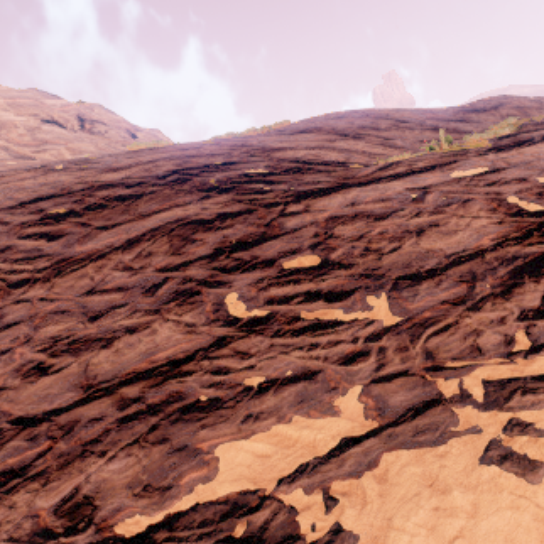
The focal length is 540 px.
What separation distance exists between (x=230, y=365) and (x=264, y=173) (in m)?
5.10

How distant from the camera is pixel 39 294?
6.41m

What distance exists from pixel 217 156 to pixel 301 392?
760 cm

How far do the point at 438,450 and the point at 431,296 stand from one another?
1757 mm

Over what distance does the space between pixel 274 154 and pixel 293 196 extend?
10.5ft

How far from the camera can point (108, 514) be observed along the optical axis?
9.78ft

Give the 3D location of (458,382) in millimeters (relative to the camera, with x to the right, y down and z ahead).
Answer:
(995, 572, 2860)

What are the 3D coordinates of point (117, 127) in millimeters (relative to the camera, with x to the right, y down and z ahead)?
(-9240, -8983, 33695)

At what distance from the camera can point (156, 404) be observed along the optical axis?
388cm

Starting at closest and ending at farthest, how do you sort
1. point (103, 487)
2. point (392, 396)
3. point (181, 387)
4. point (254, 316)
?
point (392, 396) < point (103, 487) < point (181, 387) < point (254, 316)

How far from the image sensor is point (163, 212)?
7747mm

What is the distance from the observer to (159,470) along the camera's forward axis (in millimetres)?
3185

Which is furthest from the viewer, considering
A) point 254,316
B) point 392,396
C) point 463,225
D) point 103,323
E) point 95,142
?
point 95,142

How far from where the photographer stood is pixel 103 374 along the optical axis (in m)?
4.57

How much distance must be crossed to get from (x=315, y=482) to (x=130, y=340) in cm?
279

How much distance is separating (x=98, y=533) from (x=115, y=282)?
3.58 metres

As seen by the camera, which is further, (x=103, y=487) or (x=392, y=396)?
(x=103, y=487)

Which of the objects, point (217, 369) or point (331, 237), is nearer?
point (217, 369)

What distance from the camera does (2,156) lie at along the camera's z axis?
916 inches

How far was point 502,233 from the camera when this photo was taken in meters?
4.70

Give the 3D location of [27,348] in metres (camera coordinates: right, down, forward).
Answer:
(-2.14, 0.63, 5.43)

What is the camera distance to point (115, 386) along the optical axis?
4.33m

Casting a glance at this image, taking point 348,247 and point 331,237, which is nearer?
point 348,247
